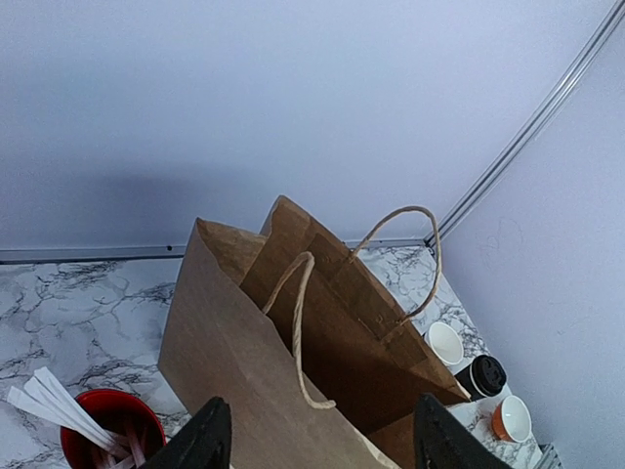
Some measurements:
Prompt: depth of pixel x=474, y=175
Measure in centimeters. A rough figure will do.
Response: Roughly 81 centimeters.

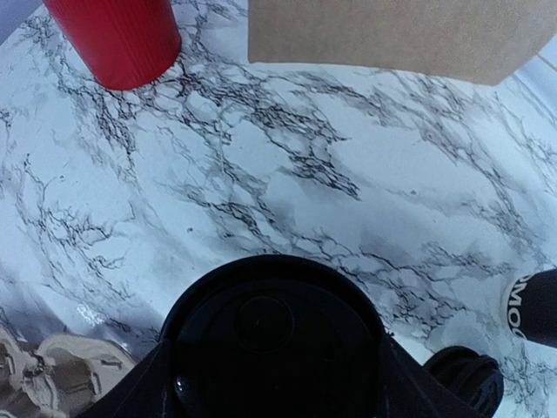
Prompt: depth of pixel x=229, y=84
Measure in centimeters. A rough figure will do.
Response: Roughly 27 centimeters.

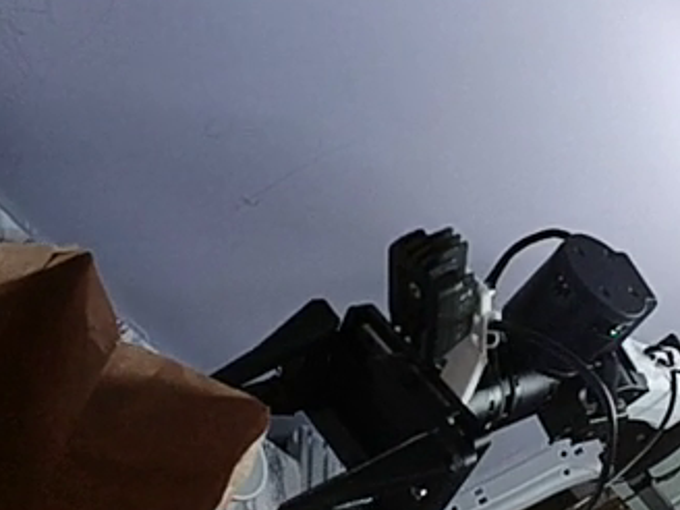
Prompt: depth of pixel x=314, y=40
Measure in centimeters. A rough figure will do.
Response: Roughly 65 centimeters.

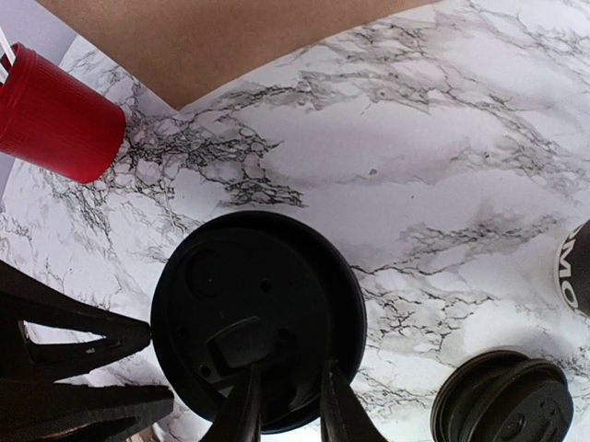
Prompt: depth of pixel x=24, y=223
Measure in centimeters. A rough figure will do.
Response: Roughly 37 centimeters.

